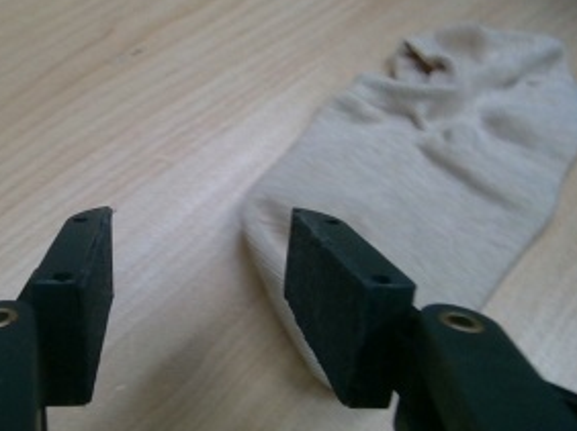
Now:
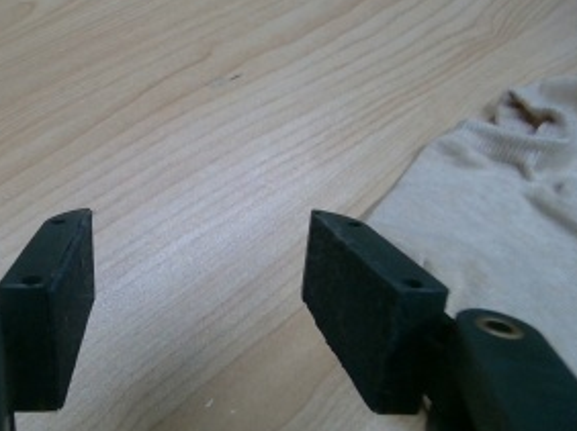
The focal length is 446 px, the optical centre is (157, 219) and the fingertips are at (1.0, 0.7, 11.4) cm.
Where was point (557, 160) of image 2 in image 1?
[449, 107]
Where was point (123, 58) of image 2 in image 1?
[25, 42]
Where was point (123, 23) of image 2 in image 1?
[26, 6]
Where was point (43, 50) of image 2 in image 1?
out of view
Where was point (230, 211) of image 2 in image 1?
[124, 189]
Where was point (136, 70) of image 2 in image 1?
[37, 54]
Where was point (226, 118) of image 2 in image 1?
[126, 94]
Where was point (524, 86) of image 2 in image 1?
[417, 36]
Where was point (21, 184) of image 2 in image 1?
out of view
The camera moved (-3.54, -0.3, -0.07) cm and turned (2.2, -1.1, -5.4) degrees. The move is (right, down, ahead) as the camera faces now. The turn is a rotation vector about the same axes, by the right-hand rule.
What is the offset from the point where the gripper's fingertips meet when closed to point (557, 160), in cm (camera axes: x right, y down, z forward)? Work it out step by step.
Same point in image 1: (449, 107)
Lens distortion: small
Without the rotation = (449, 107) rotated by (-2.2, 1.1, 5.4) degrees = (468, 152)
Parallax in x = 468 − 557 = -89 px
Pixels from centre = 468 − 157 = 311 px
Depth = (focal length × move right − pixels from centre × move ahead) ÷ parallax = (446 × (-3.54) − 311 × (-0.07)) ÷ (-89) = (-1578.84 − (-21.77)) ÷ (-89) = -1557.07 ÷ (-89) = 17.5 cm
Right of the camera ≈ 15.9 cm
Down from the camera ≈ -2.3 cm
Offset = (right, down, depth) − fingertips = (15.9, -2.3, 17.5) − (1.0, 0.7, 11.4) = (14.9, -3.0, 6.1) cm
Between the fingers? no
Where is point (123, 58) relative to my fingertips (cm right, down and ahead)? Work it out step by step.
Same point in image 1: (25, 42)
Lens distortion: small
Without the rotation = (25, 42) rotated by (-2.2, 1.1, 5.4) degrees = (52, 51)
Parallax in x = 52 − 123 = -71 px
Pixels from centre = 52 − 157 = -105 px
Depth = (focal length × move right − pixels from centre × move ahead) ÷ parallax = (446 × (-3.54) − (-105) × (-0.07)) ÷ (-71) = (-1578.84 − 7.35) ÷ (-71) = -1586.19 ÷ (-71) = 22.3 cm
Right of the camera = (x − centre x) × depth ÷ focal length = (123 − 157) × 22.3 ÷ 446 = -1.7 cm
Down from the camera = (y − centre y) × depth ÷ focal length = (58 − 219) × 22.3 ÷ 446 = -8.1 cm
Offset = (right, down, depth) − fingertips = (-1.7, -8.1, 22.3) − (1.0, 0.7, 11.4) = (-2.7, -8.8, 10.9) cm
Between the fingers? no
